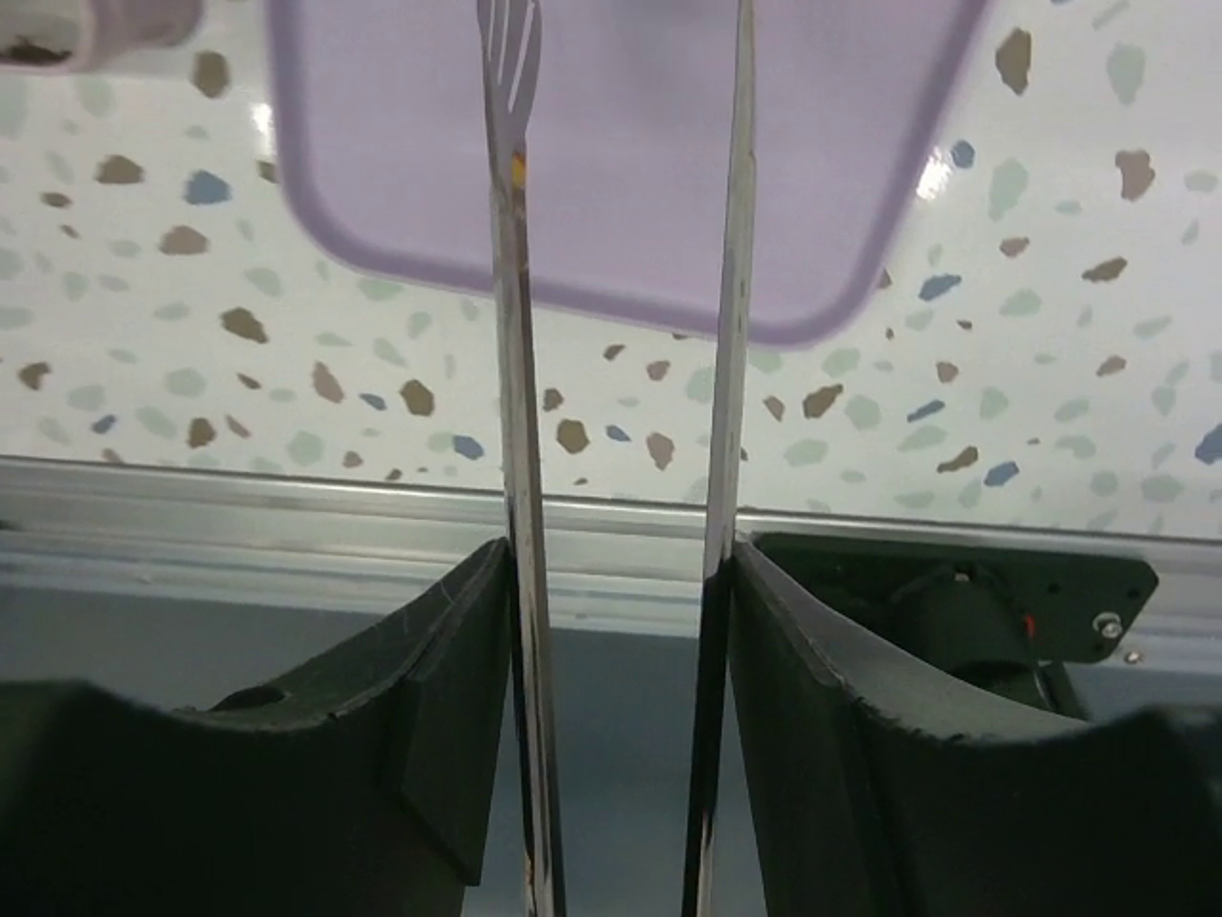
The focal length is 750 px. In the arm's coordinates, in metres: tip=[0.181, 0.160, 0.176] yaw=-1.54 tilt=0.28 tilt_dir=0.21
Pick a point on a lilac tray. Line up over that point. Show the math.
Lilac tray: pixel (375, 77)
Where the gripper would land: (646, 266)
Error right in the image ≈ -0.093 m
Error up in the image ≈ 0.067 m
Image right, in the arm's axes = (cos(yaw), sin(yaw)) = (cos(-1.54), sin(-1.54)) = (0.031, -1.000)
Image up, in the arm's axes = (-sin(yaw), cos(yaw)) = (1.000, 0.031)
Move = error right × image right + error up × image up = -0.093 × (0.031, -1.000) + 0.067 × (1.000, 0.031) = (0.064, 0.095) m
Goal = tip + move = (0.181, 0.160) + (0.064, 0.095) = (0.245, 0.255) m
Length of the move = √(0.064² + 0.095²) = 0.115 m
Lined up before the move (within 0.02 m)? 0.115 ≥ 0.02, so no
